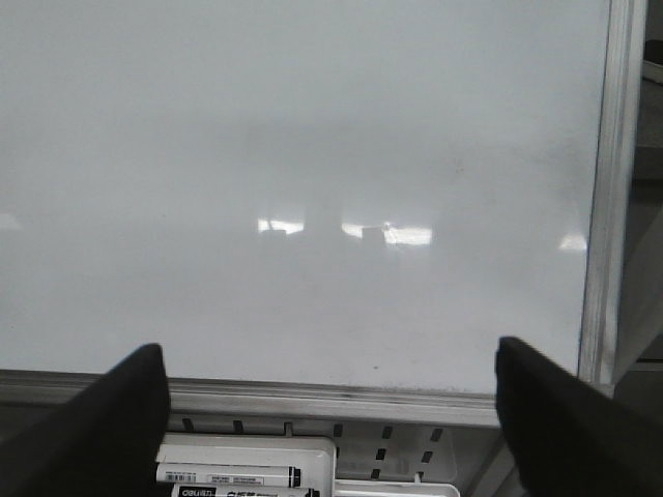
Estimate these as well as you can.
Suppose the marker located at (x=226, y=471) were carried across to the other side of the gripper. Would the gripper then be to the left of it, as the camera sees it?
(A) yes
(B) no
A
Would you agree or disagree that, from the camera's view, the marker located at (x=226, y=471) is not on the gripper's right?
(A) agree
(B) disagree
A
